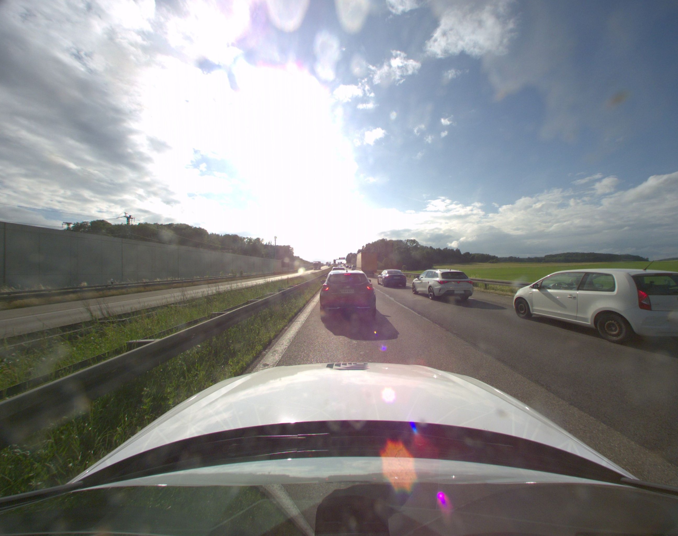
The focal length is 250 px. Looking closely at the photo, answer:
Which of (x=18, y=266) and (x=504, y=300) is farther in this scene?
(x=18, y=266)

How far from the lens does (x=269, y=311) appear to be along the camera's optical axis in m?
6.81

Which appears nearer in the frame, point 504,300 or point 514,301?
point 514,301

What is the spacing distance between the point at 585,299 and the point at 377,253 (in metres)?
35.8

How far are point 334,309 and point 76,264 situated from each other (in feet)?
98.0

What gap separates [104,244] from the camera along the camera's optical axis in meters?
26.9

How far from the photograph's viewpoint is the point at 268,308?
769cm

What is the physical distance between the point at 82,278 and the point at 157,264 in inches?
398

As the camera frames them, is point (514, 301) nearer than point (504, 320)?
No

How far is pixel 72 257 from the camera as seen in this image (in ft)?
77.4

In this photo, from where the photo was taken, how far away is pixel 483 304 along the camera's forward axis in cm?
1023

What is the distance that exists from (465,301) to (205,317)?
401 inches

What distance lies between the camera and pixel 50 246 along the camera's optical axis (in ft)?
71.7

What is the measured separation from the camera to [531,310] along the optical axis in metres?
7.09

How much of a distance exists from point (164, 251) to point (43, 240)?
48.4ft

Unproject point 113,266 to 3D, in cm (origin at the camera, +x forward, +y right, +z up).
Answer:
(2790, -2531, 4)

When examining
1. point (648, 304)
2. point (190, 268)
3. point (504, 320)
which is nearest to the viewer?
point (648, 304)

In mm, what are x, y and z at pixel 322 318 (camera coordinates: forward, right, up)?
(7550, -645, -1521)

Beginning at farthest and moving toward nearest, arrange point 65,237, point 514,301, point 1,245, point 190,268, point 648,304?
point 190,268 → point 65,237 → point 1,245 → point 514,301 → point 648,304

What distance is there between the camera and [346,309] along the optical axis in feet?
24.7

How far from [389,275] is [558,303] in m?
13.6

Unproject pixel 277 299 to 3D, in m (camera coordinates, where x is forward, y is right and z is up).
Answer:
(8.56, -2.23, -1.10)

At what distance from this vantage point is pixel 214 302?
7672 mm
